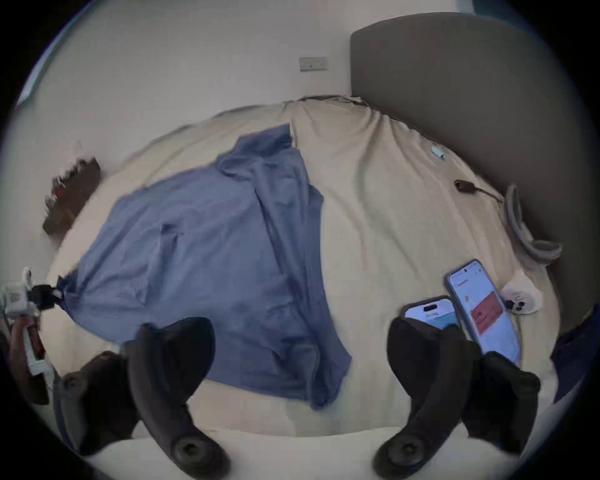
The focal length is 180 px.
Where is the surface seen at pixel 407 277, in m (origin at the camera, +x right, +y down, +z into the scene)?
(0.115, 0.039, 0.164)

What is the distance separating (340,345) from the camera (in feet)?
0.440

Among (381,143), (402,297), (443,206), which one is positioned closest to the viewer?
(402,297)

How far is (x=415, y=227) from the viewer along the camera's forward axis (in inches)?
7.91

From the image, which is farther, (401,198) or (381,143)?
(381,143)

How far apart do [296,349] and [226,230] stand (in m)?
0.163

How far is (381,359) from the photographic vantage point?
12.2 centimetres

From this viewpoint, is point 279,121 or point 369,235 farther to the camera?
point 279,121

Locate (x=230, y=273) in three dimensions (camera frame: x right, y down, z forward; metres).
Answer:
(-0.075, 0.036, 0.182)

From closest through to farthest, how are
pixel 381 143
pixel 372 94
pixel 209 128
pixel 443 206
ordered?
pixel 443 206, pixel 381 143, pixel 209 128, pixel 372 94

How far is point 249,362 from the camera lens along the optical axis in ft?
0.420

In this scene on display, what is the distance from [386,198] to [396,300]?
0.488 feet

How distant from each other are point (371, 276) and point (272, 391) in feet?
0.471

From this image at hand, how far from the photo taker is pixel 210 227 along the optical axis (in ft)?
0.719

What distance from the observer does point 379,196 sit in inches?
9.34

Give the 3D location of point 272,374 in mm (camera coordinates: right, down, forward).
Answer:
(-23, 113, 122)

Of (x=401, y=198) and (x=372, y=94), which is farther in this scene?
(x=372, y=94)

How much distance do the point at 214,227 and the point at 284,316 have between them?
14.8 cm

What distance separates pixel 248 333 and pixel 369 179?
271 millimetres

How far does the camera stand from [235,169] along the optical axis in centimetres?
30.3

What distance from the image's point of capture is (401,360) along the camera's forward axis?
66 mm

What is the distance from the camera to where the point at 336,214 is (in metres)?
0.220

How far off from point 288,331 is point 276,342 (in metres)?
0.015
